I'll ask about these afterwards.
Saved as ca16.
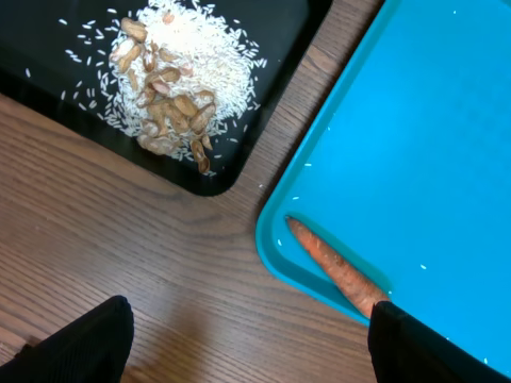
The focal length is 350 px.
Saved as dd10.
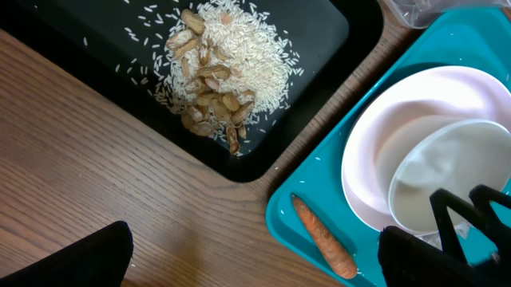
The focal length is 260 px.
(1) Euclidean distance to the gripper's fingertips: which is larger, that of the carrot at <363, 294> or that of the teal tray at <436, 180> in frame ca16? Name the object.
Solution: teal tray
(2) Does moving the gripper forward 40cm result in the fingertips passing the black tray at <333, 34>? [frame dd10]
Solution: yes
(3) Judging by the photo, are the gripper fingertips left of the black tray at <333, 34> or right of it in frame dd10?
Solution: left
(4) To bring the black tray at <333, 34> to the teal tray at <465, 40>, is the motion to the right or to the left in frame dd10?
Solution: right
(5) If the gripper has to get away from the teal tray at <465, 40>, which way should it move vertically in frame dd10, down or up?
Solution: down
